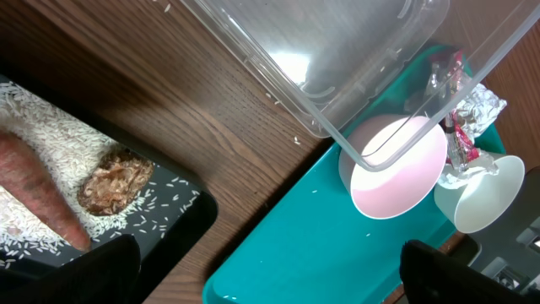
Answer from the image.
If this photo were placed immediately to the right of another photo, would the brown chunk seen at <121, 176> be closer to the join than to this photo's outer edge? Yes
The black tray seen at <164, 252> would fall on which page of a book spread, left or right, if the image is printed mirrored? Right
